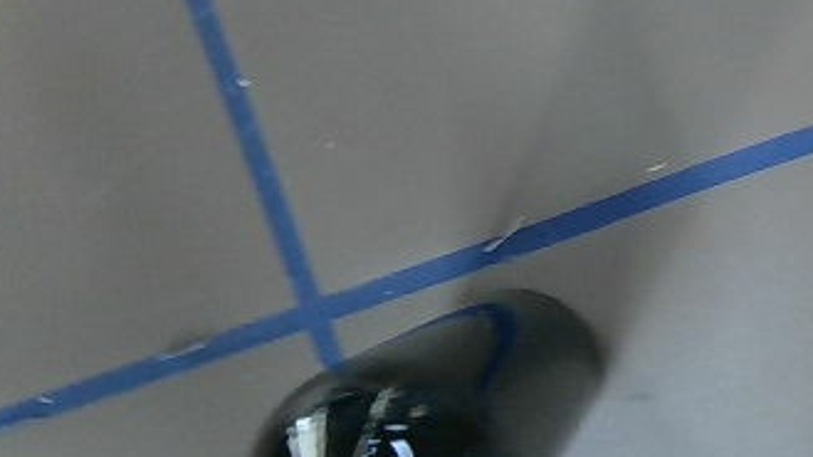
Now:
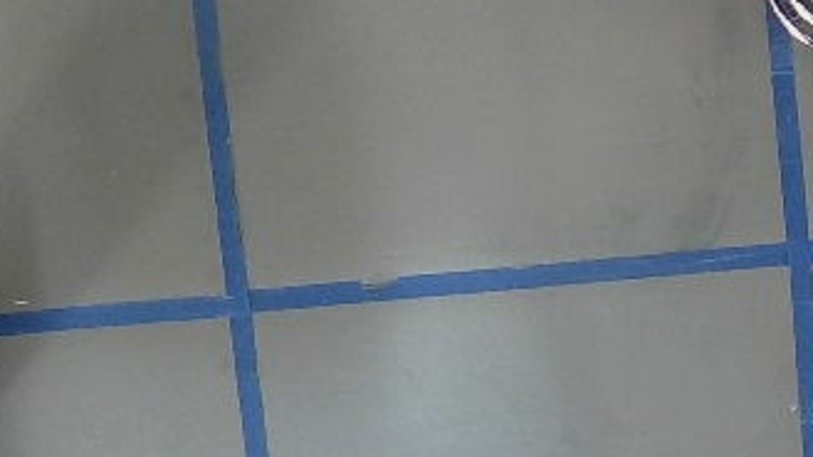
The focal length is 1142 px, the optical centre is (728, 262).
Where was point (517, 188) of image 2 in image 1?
out of view
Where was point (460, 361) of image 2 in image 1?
out of view
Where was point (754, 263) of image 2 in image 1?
out of view
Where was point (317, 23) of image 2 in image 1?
out of view
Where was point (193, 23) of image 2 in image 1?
out of view
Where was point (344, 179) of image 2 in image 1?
out of view
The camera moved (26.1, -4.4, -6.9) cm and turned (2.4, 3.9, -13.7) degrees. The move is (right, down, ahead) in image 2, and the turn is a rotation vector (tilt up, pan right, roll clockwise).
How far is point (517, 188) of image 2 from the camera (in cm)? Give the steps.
Match in image 1: out of view, so can't triangulate
Depth ≈ 49.0 cm
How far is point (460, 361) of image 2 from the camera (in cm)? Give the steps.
Match in image 1: out of view, so can't triangulate
Depth ≈ 49.8 cm
